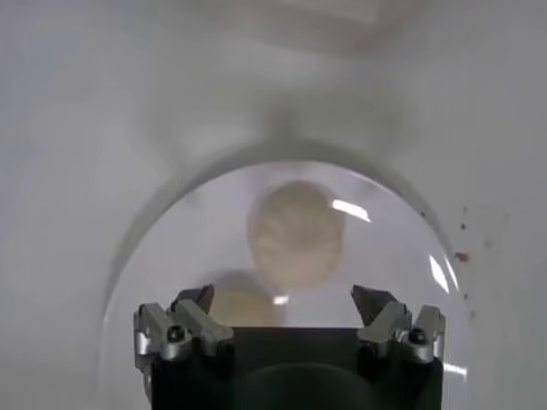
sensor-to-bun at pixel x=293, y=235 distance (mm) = 306
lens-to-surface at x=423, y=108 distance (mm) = 334
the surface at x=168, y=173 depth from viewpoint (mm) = 297
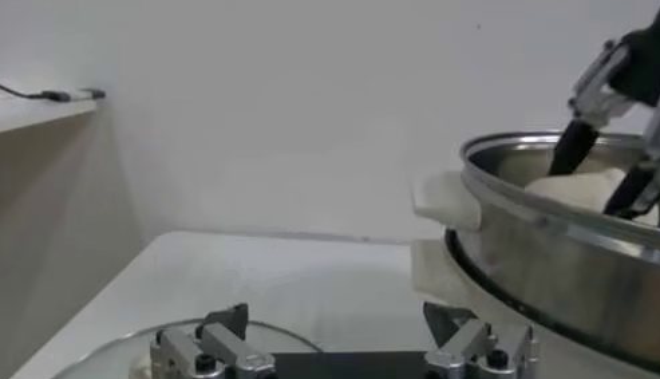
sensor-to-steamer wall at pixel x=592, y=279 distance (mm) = 226
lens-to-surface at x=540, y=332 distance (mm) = 253
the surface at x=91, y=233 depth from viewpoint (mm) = 732
